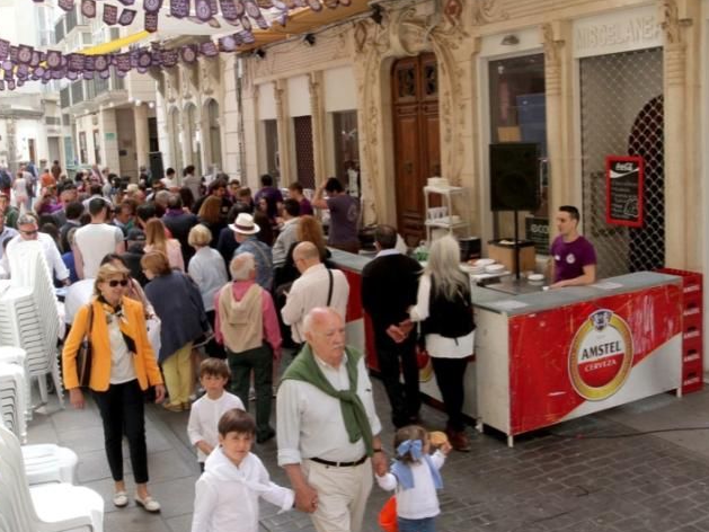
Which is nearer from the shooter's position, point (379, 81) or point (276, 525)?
point (276, 525)

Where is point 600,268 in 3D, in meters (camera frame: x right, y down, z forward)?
(3.05, 0.03, 10.70)

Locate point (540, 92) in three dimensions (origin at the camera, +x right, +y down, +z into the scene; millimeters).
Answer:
(2429, -2265, 11181)

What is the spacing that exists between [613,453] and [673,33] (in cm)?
433

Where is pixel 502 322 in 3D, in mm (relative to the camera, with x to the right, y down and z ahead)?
(1235, 474, 7220)

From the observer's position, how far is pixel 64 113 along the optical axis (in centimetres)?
5566

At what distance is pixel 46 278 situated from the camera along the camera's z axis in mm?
8909

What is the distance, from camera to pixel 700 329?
28.1ft

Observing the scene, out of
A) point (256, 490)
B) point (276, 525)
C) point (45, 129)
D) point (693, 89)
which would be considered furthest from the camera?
point (45, 129)

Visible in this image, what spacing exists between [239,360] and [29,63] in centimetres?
964

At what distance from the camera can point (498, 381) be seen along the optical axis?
24.1ft

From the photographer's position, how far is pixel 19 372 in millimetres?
6798

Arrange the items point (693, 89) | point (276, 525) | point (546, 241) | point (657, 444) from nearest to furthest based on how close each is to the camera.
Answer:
1. point (276, 525)
2. point (657, 444)
3. point (693, 89)
4. point (546, 241)

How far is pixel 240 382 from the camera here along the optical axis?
7.71 metres

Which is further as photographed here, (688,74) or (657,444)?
(688,74)

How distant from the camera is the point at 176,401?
8.39 m

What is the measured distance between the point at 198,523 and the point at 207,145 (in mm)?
20723

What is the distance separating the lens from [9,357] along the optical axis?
24.4 ft

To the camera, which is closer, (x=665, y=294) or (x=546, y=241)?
(x=665, y=294)

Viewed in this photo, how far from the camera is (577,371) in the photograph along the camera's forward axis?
297 inches

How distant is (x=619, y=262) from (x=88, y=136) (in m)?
41.0

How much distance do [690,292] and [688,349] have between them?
1.85 ft

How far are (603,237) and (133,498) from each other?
259 inches
